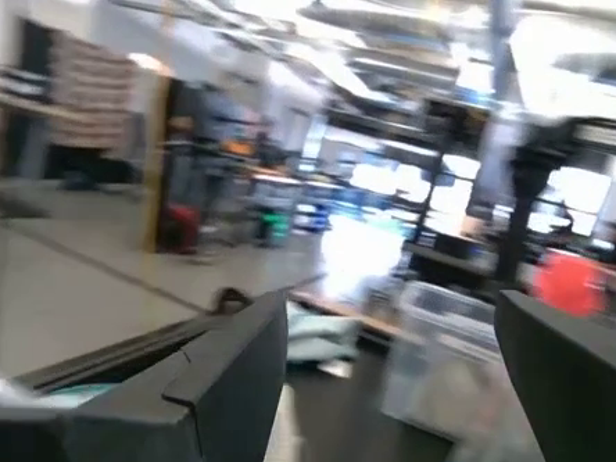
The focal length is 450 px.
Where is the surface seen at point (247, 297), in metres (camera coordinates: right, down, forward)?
(-0.100, 0.113, 0.773)

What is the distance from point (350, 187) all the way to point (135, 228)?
2050mm

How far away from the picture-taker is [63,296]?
245.2 centimetres

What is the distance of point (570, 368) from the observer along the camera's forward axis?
0.236 feet

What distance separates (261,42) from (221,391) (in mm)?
4870

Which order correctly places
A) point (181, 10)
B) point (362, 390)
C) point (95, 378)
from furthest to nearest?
1. point (181, 10)
2. point (362, 390)
3. point (95, 378)

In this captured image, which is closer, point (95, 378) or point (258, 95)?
point (95, 378)

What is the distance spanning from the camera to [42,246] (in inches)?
121.26

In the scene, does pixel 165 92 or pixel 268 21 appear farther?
pixel 268 21

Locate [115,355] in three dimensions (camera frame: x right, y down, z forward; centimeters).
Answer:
(-22.0, 14.4, 53.3)

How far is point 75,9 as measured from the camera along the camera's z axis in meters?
3.881

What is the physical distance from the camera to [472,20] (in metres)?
3.699

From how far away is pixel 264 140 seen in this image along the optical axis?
13.784 ft

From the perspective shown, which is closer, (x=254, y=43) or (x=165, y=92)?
(x=165, y=92)

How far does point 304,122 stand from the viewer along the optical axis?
4.782m

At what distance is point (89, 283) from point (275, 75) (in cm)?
285.7

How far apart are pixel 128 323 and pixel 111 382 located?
6.578 feet

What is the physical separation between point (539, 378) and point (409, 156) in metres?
4.477

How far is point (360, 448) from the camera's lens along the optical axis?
19.16 inches

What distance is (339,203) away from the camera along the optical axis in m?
4.608

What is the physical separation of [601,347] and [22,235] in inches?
145.10

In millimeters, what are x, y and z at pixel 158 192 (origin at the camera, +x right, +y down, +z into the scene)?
(-1129, -296, 3551)

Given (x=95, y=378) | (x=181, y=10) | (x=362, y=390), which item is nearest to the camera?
(x=95, y=378)
